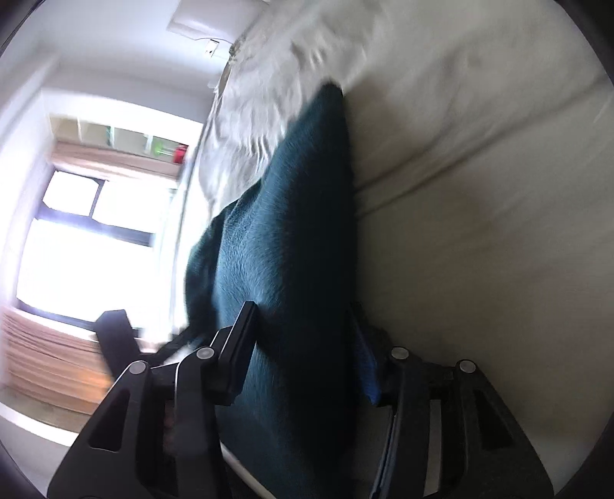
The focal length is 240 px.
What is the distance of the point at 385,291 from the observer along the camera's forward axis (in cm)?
10.7

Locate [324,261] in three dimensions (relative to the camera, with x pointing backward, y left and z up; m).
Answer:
(-0.112, -0.012, -0.007)

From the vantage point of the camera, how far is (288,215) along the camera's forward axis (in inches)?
4.71

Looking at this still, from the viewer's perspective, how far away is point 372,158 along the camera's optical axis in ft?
0.41

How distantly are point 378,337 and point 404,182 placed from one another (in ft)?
0.24

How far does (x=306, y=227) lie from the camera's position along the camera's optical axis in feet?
0.38

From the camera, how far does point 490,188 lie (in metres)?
0.07

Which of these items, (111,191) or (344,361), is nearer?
(344,361)

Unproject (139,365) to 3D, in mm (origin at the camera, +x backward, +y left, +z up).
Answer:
(-65, 59, -44)

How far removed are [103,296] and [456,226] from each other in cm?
276.6

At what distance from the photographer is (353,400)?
0.10 m

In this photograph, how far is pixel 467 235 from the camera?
0.08 meters

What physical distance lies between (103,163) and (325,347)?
298.3 centimetres

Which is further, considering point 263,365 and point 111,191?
point 111,191

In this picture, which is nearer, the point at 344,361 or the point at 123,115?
the point at 344,361

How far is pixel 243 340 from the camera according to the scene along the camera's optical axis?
91 mm

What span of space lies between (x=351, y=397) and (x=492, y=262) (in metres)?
0.09

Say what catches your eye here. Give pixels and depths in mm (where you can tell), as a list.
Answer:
- bright window (85,238)
- shelf (129,140): 1977 mm
